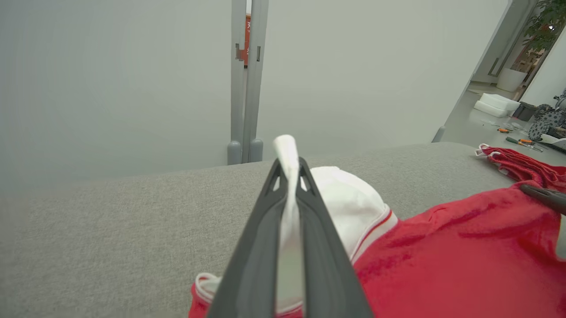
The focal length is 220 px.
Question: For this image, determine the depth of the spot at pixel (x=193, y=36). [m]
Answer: The camera is 0.456 m from the spot at pixel (x=193, y=36).

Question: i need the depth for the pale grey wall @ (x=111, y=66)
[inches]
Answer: 16.8 in from the camera.

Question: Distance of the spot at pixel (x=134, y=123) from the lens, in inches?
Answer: The spot at pixel (x=134, y=123) sits about 19.7 in away.

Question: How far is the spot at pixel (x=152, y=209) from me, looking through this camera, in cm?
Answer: I'd say 23.5 cm.

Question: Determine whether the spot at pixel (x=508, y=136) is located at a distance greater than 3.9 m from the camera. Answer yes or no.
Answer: No

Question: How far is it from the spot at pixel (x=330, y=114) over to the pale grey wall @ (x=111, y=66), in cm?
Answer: They're about 59.5 cm apart.

